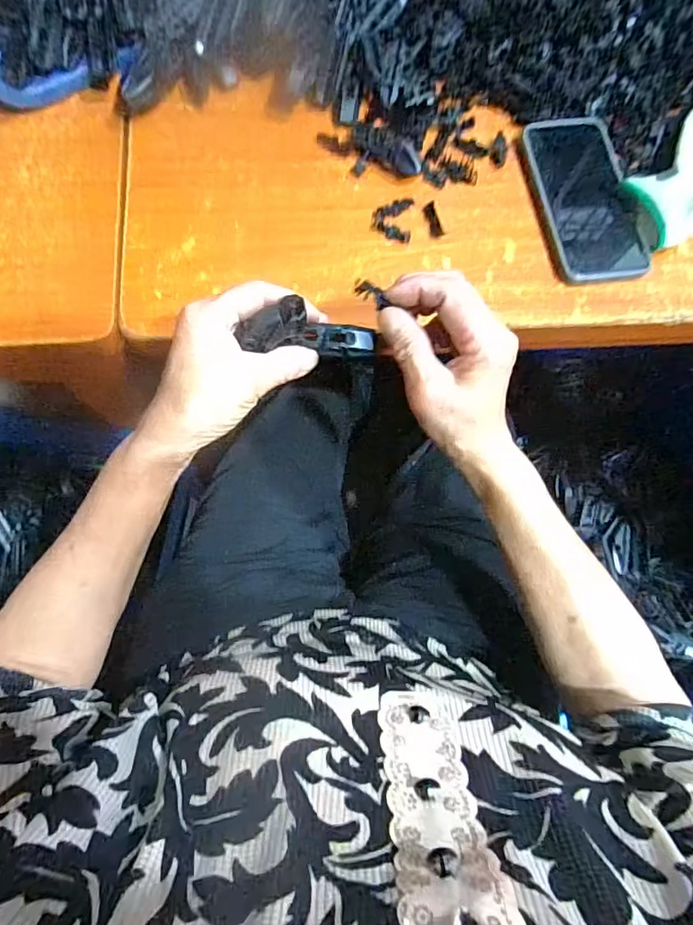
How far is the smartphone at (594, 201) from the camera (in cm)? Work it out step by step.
Edges: (562, 119), (613, 281)
Real size parallel to the image plane ≈ 15.0 cm
Size in the image = √((613 - 562)² + (281 - 119)²) = 170 px
Focal length ≈ 490 px
Distance = focal length · real size / size in the image = 490 · 15.0 / 170 = 43.2 cm
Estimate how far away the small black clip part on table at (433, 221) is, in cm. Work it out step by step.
Edges: (427, 202), (439, 238)
Real size parallel to the image plane ≈ 3.3 cm
Size in the image = √((439 - 427)² + (238 - 202)²) = 38 px
Distance = focal length · real size / size in the image = 490 · 3.3 / 38 = 42.6 cm
